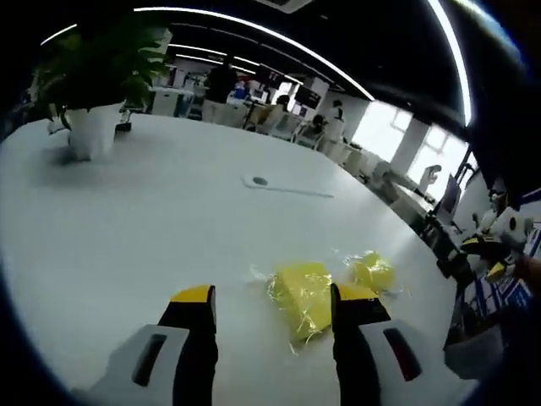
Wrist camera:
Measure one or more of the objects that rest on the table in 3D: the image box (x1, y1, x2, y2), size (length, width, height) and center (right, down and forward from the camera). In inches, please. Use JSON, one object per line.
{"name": "yellow plastic-wrapped package", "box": [269, 262, 331, 342], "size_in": [3.4, 2.9, 1.6], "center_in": [1.5, 4.7, 7.4]}

